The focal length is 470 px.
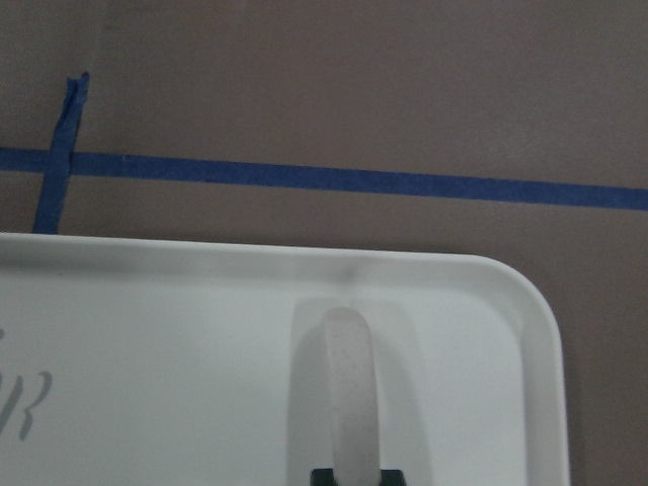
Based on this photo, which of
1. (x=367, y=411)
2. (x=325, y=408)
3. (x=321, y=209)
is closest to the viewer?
(x=367, y=411)

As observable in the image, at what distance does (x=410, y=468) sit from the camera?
16.8 centimetres

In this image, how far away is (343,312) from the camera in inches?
6.81

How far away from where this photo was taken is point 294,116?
202 mm

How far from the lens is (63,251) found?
17.3cm

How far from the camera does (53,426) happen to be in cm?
16.6

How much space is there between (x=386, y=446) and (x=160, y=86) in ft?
0.56

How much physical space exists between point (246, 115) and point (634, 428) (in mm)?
197

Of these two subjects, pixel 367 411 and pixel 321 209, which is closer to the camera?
pixel 367 411

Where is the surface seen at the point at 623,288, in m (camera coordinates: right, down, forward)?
(0.121, 0.017, 0.190)

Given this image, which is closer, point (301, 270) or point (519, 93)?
point (301, 270)

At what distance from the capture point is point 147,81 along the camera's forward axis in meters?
0.20

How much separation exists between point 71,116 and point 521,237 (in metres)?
0.19

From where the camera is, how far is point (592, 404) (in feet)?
0.58

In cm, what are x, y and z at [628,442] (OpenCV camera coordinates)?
(11.4, 7.4, 17.5)

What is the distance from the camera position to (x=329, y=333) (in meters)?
0.16

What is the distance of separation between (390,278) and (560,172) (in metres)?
0.09

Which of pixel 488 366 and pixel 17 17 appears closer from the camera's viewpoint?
pixel 488 366

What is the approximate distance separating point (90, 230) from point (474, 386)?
0.524 feet

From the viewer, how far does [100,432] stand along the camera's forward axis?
0.17 m

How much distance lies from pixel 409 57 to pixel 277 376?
5.86 inches

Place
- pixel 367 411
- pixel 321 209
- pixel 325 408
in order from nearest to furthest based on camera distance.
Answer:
pixel 367 411 < pixel 325 408 < pixel 321 209

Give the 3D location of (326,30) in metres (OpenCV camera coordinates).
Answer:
(0.001, -0.097, 0.213)
